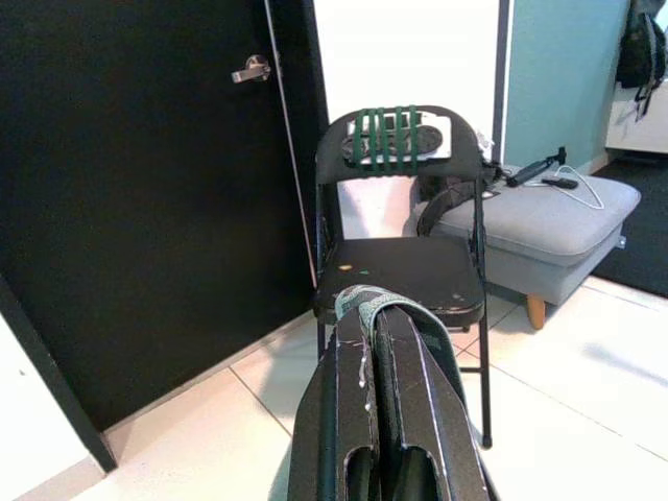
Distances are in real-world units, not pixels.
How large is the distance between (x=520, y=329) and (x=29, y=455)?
1311 millimetres

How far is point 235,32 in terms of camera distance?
103.5 cm

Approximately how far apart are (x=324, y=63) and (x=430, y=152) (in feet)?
1.204

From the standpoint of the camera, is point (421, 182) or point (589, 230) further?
point (421, 182)

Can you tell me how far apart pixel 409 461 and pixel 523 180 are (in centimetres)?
149.2

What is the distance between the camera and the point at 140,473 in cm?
102.4

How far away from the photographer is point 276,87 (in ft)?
3.744

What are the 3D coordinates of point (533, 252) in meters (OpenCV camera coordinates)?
(0.516, 0.009, 1.139)

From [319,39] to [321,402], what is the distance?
3.734 feet

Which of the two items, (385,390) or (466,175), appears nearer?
(385,390)

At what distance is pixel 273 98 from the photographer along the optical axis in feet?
3.770

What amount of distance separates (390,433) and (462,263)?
96.3 cm

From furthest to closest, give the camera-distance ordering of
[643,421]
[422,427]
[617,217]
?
1. [617,217]
2. [643,421]
3. [422,427]

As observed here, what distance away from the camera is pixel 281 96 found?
116.0 centimetres

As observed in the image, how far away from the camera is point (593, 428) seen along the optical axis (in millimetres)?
1000

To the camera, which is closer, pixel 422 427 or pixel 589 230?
pixel 422 427

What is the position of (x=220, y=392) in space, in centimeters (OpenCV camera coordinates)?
(-33.7, 40.9, 121.2)

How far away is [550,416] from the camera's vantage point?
1036 mm

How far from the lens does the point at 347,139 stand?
1047 mm

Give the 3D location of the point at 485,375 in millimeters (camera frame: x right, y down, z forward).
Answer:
(337, 291, 987)

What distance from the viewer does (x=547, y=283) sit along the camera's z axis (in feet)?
3.841

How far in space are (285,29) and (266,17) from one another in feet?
0.200

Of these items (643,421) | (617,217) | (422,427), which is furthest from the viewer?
(617,217)
